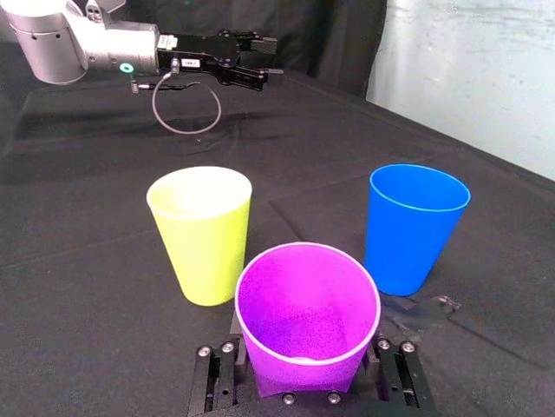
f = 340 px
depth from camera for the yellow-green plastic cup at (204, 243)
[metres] Maybe 0.197 metres.
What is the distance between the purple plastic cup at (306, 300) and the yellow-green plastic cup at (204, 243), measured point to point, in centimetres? Roughly 6.6 centimetres in a straight line.
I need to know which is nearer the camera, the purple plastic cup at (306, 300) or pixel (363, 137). The purple plastic cup at (306, 300), I think.
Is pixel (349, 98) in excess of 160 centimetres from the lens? No
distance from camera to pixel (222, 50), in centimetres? 40.9 centimetres or so.
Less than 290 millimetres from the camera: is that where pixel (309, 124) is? No
